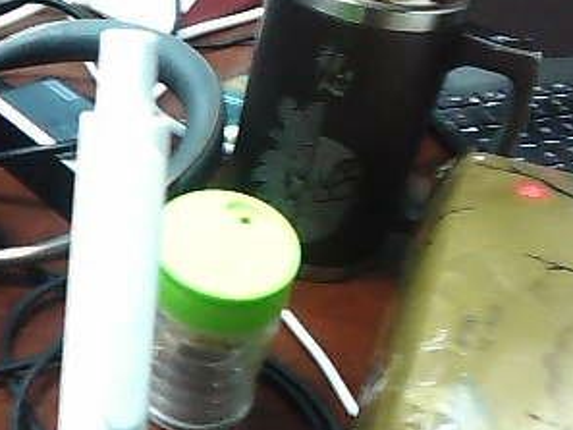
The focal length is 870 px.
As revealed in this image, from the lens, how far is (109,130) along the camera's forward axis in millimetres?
97

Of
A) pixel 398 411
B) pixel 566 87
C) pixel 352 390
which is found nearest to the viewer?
pixel 398 411

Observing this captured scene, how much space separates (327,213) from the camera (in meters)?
0.389

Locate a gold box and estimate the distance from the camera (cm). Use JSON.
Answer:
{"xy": [506, 380], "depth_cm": 25.0}

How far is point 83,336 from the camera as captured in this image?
0.097 metres

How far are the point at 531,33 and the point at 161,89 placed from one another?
0.640ft

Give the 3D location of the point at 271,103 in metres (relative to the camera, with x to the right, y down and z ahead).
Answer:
(-0.006, -0.048, 0.373)

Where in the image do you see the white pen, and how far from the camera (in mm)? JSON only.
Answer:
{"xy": [110, 286], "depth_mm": 97}

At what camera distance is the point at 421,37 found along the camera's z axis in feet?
1.131

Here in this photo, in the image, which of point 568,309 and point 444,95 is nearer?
point 568,309

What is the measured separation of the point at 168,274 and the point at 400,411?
0.275 ft

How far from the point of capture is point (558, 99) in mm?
564

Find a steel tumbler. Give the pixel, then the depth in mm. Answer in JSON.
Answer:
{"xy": [361, 91], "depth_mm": 353}

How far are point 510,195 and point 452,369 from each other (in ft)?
0.325

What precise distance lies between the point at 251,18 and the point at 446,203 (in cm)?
32.7

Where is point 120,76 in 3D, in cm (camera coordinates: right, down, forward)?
(-1.9, -1.6, 9.8)

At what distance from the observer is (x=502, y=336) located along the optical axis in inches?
10.42

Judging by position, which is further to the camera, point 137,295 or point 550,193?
point 550,193

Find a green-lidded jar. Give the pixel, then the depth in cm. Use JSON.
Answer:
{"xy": [217, 313], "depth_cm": 27.9}

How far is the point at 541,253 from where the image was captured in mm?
302

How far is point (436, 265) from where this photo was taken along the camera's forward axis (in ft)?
0.969
